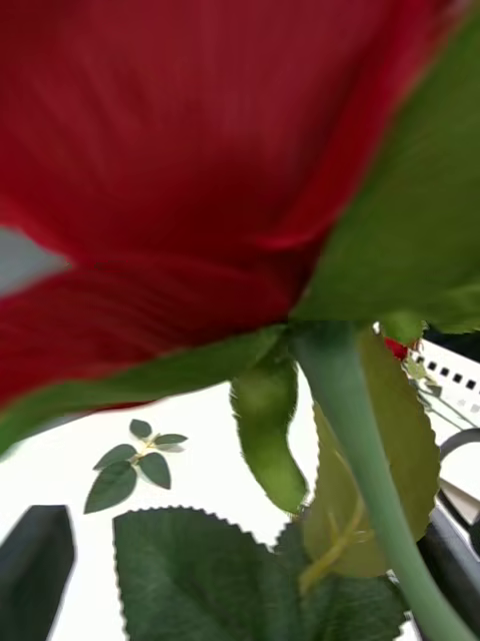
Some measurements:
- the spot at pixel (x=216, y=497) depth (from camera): 471mm
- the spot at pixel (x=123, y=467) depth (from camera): 471mm
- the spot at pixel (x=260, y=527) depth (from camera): 444mm
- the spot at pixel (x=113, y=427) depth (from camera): 545mm
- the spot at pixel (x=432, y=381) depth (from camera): 755mm
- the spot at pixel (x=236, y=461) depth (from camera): 534mm
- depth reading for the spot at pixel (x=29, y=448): 481mm
